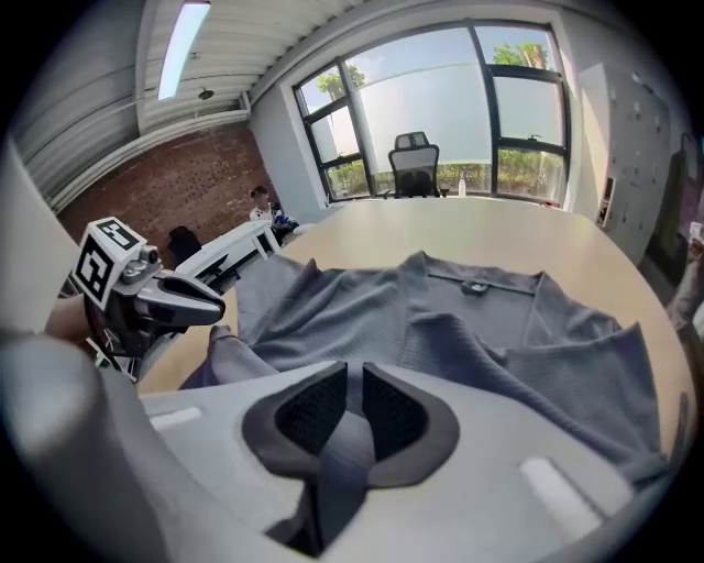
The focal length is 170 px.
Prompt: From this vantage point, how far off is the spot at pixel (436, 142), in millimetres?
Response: 1567

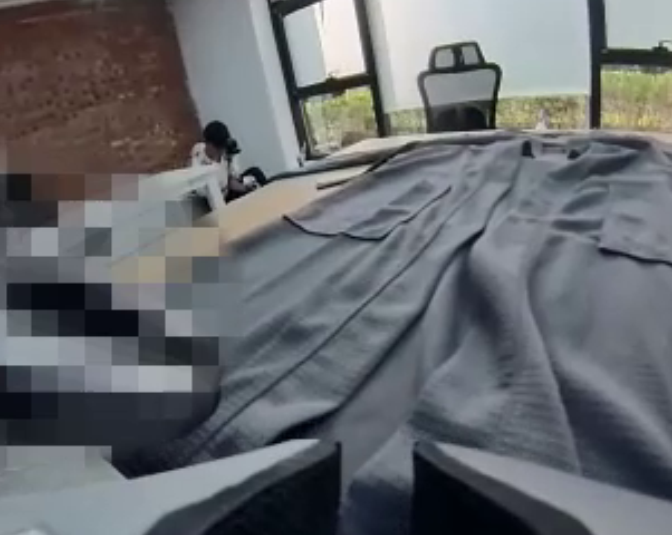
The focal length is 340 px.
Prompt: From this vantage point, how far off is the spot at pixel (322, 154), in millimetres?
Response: 3382

